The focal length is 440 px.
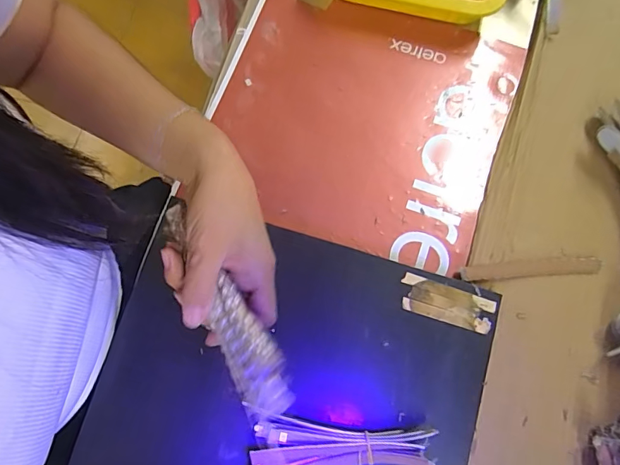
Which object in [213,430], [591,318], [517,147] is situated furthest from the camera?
[517,147]

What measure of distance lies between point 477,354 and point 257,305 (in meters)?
0.20

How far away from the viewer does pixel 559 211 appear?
0.43 meters

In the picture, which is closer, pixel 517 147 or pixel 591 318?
pixel 591 318

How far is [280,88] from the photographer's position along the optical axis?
0.46 metres

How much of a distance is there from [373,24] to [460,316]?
332 mm

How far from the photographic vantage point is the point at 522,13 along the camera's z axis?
19.71 inches

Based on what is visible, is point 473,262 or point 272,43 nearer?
point 473,262

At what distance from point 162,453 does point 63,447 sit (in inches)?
5.65

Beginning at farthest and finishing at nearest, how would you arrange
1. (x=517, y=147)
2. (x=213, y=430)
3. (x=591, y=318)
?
(x=517, y=147) > (x=591, y=318) > (x=213, y=430)

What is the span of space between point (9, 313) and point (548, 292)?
0.42 meters

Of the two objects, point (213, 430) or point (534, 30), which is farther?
point (534, 30)

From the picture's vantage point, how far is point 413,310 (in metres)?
0.38

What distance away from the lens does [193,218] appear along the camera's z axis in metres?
0.28

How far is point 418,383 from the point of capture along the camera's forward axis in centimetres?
35.9

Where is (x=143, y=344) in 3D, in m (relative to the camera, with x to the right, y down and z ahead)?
(-0.145, 0.097, 0.375)

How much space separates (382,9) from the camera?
19.28 inches

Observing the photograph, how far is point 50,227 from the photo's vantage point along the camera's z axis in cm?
23.4

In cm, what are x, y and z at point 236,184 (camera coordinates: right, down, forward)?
(-5.1, -3.3, 29.9)

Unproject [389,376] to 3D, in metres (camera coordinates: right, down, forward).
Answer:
(0.066, 0.120, 0.361)

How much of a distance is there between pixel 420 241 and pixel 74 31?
1.116ft

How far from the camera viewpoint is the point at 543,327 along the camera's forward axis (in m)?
0.40

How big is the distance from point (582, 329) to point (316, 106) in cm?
33.1
